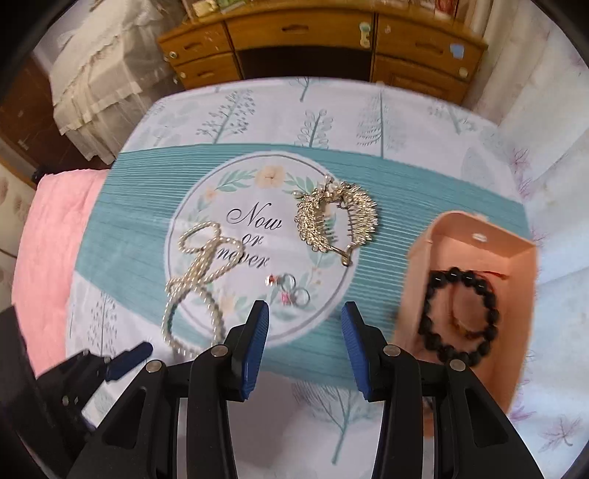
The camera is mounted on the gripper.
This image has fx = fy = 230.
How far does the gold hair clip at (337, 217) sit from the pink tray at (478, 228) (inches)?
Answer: 5.2
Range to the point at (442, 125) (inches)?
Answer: 9.1
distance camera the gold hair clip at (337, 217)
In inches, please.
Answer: 8.2
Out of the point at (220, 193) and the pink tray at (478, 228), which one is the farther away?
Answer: point at (220, 193)
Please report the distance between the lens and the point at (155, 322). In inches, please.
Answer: 7.8
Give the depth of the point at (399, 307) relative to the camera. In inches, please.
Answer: 7.0
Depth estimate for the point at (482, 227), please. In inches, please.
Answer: 5.8
